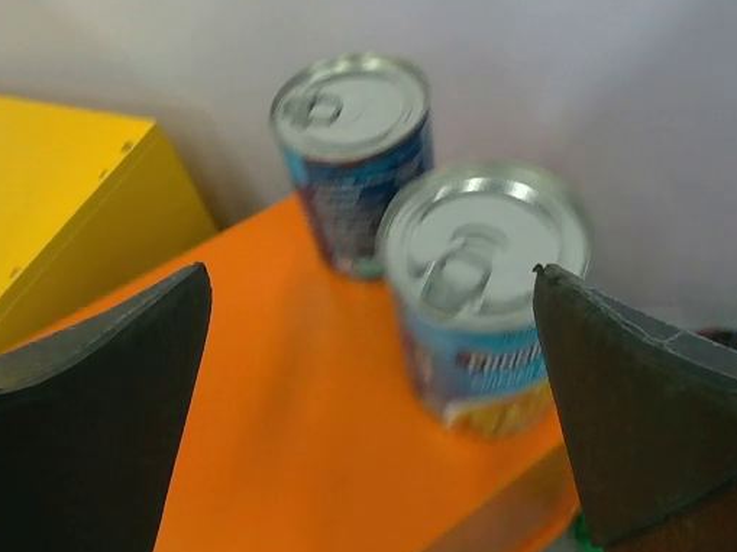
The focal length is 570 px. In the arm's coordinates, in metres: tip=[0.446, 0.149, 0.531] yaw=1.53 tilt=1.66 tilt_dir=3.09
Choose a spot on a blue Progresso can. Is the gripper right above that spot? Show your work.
Blue Progresso can: pixel (349, 119)
Spot straight below the gripper: (418, 495)
Gap right in the image ≈ -0.019 m
Gap up in the image ≈ 0.150 m
Image right, in the arm's axes = (cos(yaw), sin(yaw)) = (cos(1.53), sin(1.53)) = (0.041, 0.999)
Image up, in the arm's axes = (-sin(yaw), cos(yaw)) = (-0.999, 0.041)
Move = gap right × image right + gap up × image up = -0.019 × (0.041, 0.999) + 0.150 × (-0.999, 0.041) = (-0.151, -0.013) m
Goal = tip + move = (0.446, 0.149) + (-0.151, -0.013) = (0.295, 0.136) m
Distance to move = √((-0.151)² + (-0.013)²) = 0.152 m
Lined up (within 0.02 m)? 0.152 ≥ 0.02, so no
